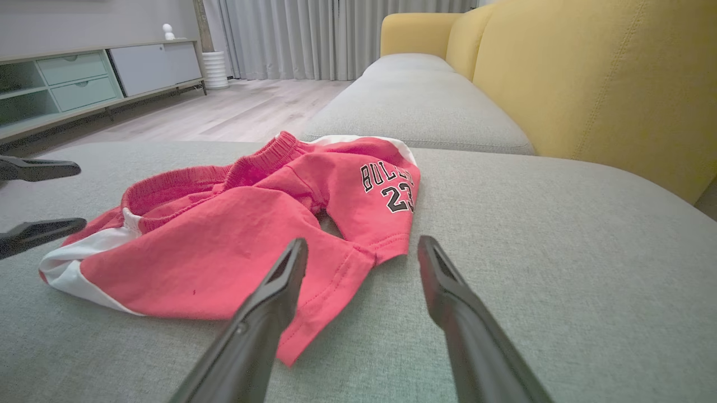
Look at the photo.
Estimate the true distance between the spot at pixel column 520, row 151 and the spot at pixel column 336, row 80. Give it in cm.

337.6 cm

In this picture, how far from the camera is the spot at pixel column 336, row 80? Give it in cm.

346.8 cm

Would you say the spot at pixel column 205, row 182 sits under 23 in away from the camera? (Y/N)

Y

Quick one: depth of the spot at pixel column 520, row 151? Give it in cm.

59.1 cm

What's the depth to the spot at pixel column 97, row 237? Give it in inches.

8.5 in

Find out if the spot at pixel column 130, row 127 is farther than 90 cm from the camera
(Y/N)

Y

